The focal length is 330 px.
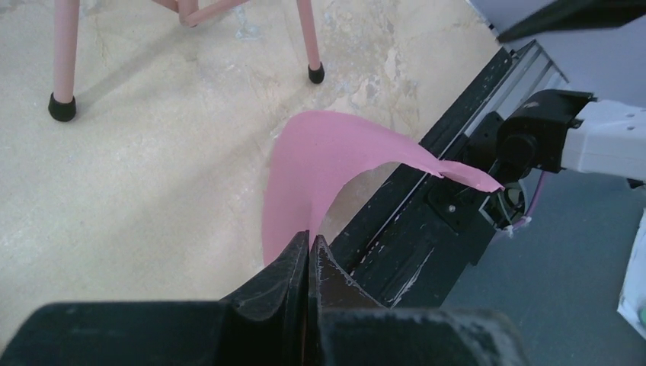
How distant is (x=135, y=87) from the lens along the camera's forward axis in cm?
33.4

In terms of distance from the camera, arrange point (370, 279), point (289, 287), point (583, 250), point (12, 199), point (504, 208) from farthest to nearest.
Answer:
point (583, 250), point (504, 208), point (370, 279), point (12, 199), point (289, 287)

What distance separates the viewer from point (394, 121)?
1.442 feet

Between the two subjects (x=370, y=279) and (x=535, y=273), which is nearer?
(x=370, y=279)

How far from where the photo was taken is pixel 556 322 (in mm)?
452

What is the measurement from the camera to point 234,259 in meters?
0.333

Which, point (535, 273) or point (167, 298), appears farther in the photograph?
point (535, 273)

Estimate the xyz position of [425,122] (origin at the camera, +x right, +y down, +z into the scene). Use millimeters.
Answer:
(137, -86, 458)

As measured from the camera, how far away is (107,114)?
31.9 cm

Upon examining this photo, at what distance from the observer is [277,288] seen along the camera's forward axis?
8.3 centimetres

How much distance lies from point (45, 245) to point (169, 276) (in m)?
0.104

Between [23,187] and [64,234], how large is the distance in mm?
53

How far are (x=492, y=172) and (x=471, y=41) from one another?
25.3 cm

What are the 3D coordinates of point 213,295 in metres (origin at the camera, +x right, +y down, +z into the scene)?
(-0.111, 0.108, 0.319)

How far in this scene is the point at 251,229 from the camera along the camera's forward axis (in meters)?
0.345

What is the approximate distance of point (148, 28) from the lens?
351 millimetres

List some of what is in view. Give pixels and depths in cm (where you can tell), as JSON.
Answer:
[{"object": "black rail", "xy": [411, 229], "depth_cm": 40.9}, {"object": "pink sheet-music page", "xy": [327, 152]}]

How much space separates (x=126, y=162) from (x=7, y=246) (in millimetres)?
112
